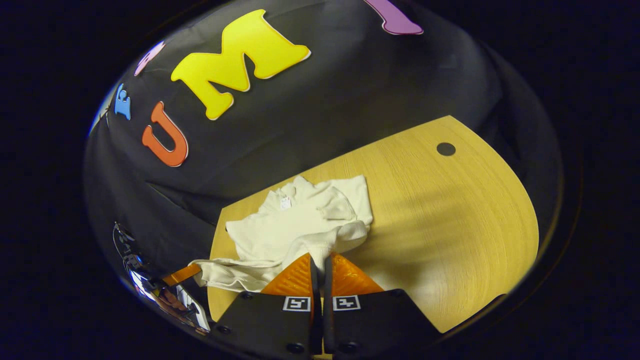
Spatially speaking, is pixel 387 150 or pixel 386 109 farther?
pixel 387 150

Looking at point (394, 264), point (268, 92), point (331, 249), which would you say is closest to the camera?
point (331, 249)

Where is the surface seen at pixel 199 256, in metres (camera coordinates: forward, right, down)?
(0.742, -0.812, 0.549)

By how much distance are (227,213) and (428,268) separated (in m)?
0.823

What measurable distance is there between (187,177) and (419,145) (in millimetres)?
937

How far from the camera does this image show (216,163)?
52.0cm

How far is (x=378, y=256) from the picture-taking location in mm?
276

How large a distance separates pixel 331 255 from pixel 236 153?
1.687 ft

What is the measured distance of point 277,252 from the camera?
382 mm

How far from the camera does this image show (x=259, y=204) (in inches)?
23.75

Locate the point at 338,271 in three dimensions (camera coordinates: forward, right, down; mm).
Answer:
(102, 13, 73)

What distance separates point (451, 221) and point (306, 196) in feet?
1.267

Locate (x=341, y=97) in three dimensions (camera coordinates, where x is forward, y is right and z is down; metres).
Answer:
(0.371, 0.057, -0.263)

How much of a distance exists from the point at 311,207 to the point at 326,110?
0.307m

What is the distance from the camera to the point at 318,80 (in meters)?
0.327

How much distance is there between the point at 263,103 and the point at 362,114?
28.2 centimetres

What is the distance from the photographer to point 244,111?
0.375 metres

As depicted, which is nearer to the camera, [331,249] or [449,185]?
[331,249]

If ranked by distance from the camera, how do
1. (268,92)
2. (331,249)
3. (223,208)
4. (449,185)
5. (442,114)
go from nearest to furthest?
(331,249) < (449,185) < (268,92) < (442,114) < (223,208)

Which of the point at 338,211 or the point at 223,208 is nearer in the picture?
the point at 338,211

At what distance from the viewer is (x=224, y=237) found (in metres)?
0.586

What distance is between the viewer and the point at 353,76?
0.318 meters

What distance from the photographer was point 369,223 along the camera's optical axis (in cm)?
32.7
